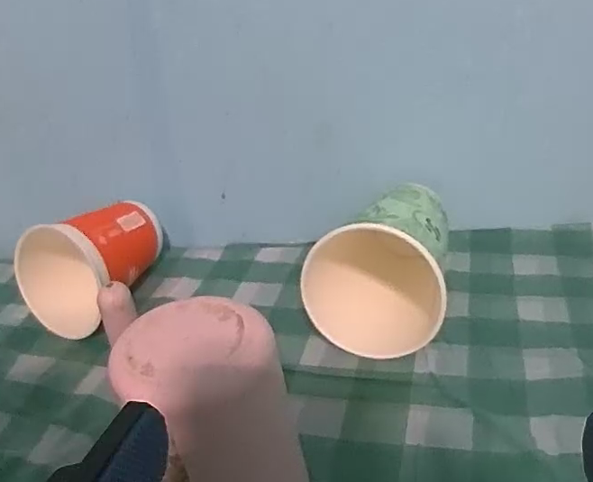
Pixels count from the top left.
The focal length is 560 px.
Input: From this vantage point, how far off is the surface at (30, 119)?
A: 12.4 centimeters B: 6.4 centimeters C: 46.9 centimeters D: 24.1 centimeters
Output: C
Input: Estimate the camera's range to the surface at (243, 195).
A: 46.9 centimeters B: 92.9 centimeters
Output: A
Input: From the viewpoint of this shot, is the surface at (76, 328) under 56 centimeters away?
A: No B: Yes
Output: B
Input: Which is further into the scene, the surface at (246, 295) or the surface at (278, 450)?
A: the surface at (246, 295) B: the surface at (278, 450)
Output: A
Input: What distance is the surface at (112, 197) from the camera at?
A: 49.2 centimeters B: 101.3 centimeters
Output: A
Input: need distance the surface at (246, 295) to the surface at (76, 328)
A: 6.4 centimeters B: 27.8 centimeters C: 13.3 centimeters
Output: C
